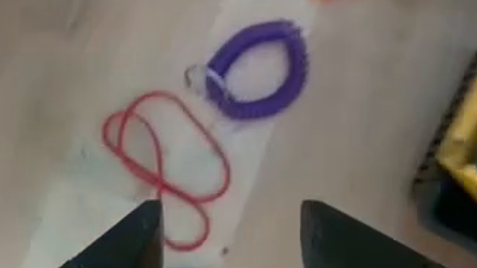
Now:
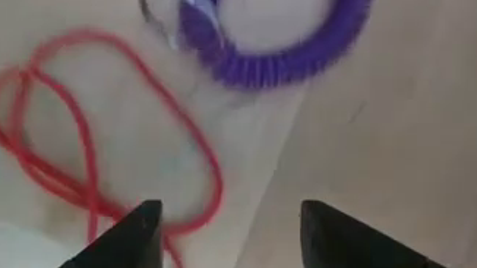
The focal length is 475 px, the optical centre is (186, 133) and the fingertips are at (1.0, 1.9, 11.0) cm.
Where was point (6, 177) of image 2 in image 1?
[114, 170]
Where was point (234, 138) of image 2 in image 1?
[237, 147]
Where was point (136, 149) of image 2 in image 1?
[183, 154]
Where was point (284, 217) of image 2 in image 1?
[269, 191]
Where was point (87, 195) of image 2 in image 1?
[157, 180]
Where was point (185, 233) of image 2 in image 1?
[210, 201]
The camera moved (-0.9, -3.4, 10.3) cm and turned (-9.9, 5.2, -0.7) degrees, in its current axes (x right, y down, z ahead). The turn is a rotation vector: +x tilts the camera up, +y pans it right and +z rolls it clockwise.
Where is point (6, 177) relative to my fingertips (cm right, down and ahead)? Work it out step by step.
Match in image 1: (114, 170)
Lens distortion: small
Corrected for the turn = (114, 170) rotated by (9.9, -5.2, 0.7) degrees = (69, 86)
Shift in y = 86 - 177 = -91 px
Pixels from centre = 86 - 133 = -47 px
Depth = (focal length · move down - pixels from centre · move ahead) / shift = (475 · (-3.4) - (-47) · 10.3) / (-91) = (-1615 - (-484.1)) / (-91) = -1130.9 / (-91) = 12.4 cm
Right of the camera = (x - centre x) · depth / focal length = (6 - 186) · 12.4 / 475 = -4.7 cm
Down from the camera = (y - centre y) · depth / focal length = (177 - 133) · 12.4 / 475 = 1.1 cm
Offset = (right, down, depth) - fingertips = (-4.7, 1.1, 12.4) - (1.0, 1.9, 11.0) = (-5.7, -0.8, 1.4) cm
If I closed now, would that point be between the fingertips? no
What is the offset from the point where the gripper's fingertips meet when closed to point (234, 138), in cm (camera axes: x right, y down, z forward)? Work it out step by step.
Match in image 1: (237, 147)
Lens distortion: small
Corrected for the turn = (237, 147) rotated by (9.9, -5.2, 0.7) degrees = (194, 65)
Shift in y = 65 - 138 = -73 px
Pixels from centre = 65 - 133 = -68 px
Depth = (focal length · move down - pixels from centre · move ahead) / shift = (475 · (-3.4) - (-68) · 10.3) / (-73) = (-1615 - (-700.4)) / (-73) = -914.6 / (-73) = 12.5 cm
Right of the camera = (x - centre x) · depth / focal length = (234 - 186) · 12.5 / 475 = 1.3 cm
Down from the camera = (y - centre y) · depth / focal length = (138 - 133) · 12.5 / 475 = 0.1 cm
Offset = (right, down, depth) - fingertips = (1.3, 0.1, 12.5) - (1.0, 1.9, 11.0) = (0.3, -1.8, 1.5) cm
If I closed now, would that point be between the fingertips? no
